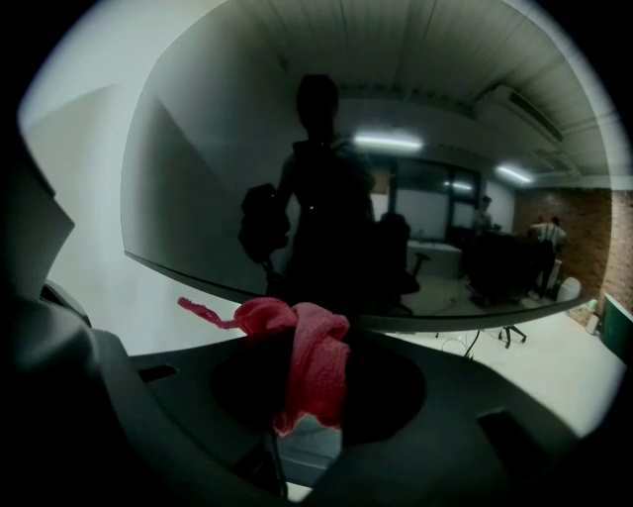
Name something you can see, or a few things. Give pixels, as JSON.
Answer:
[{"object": "bunched cloth", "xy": [308, 358]}]

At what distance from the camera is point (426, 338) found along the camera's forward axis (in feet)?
3.76

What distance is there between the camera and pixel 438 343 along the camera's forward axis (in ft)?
3.46

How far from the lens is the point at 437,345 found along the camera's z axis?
103.3 centimetres
